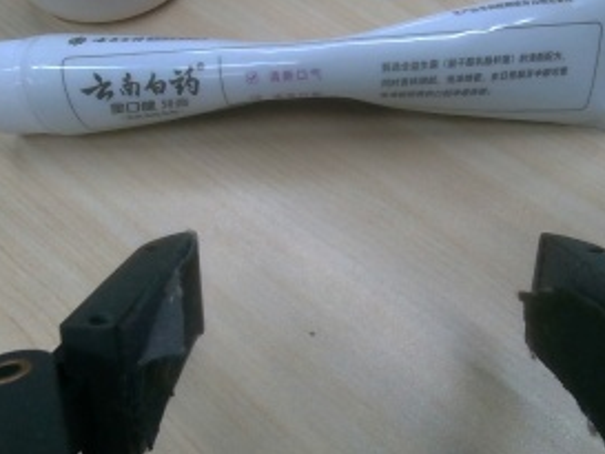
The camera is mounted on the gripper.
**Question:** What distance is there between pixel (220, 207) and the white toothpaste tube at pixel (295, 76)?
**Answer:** 1.7 in.

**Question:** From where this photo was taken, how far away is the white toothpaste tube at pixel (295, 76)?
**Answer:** 5.1 in.

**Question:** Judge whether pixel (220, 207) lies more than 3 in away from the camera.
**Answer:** Yes.

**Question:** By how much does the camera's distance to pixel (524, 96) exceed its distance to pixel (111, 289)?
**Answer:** 2.5 in.

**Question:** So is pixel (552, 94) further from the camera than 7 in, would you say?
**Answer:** No.

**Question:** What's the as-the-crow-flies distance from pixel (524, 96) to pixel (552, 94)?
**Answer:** 0.3 in.

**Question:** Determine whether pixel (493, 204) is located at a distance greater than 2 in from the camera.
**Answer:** Yes.

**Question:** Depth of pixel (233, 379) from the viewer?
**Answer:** 4.7 in.

